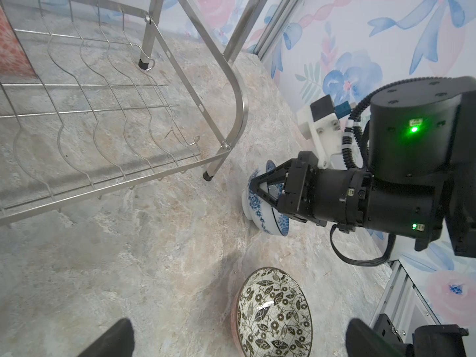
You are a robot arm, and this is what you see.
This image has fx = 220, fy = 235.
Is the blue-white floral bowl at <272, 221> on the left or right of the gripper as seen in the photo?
Right

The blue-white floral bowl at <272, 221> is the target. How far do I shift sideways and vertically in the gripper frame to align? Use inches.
Right by 1.9 inches, down by 3.5 inches

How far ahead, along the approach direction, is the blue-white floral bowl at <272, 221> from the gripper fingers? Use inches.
About 9.1 inches

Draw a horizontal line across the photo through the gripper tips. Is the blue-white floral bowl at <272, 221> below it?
No

